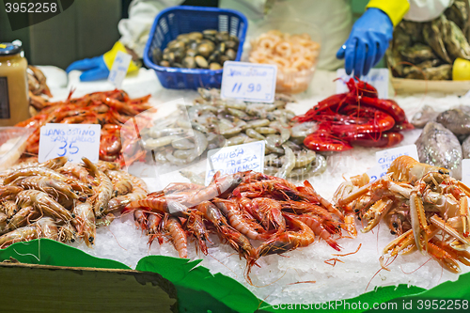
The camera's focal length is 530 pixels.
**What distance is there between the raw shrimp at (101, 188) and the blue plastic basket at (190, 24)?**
Around 0.85 m, point to point.

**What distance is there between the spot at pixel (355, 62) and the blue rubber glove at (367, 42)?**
Around 0.06 m, point to point.

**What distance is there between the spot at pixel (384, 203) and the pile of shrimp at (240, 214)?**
Around 0.28 m, point to point.

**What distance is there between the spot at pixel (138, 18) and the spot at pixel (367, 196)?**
Around 1.09 m, point to point.

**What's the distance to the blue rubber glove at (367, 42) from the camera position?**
Its depth is about 1.45 m.

